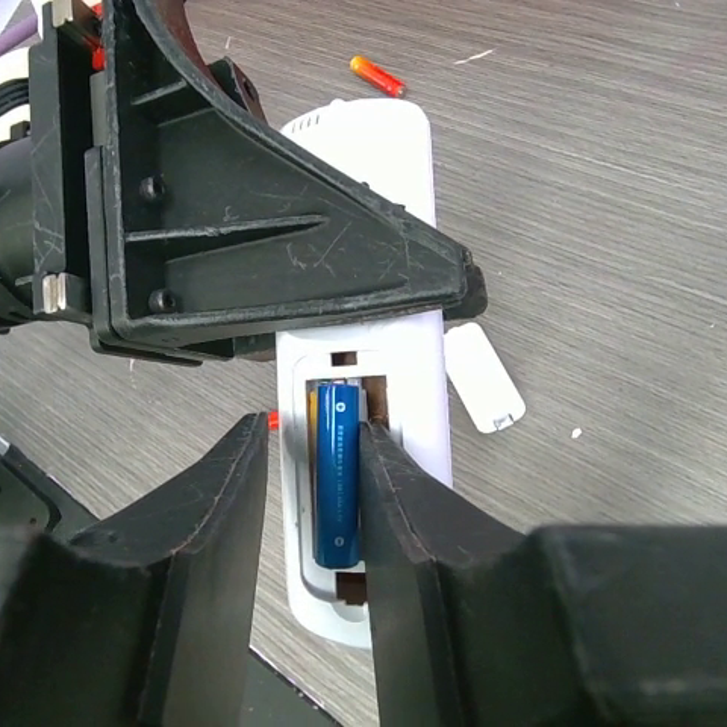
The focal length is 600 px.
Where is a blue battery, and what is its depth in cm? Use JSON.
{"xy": [338, 400], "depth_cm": 14.4}
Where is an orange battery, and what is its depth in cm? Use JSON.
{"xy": [361, 67], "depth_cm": 38.1}
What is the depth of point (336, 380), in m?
0.15
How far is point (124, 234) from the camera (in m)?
0.14
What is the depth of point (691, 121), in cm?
31.5
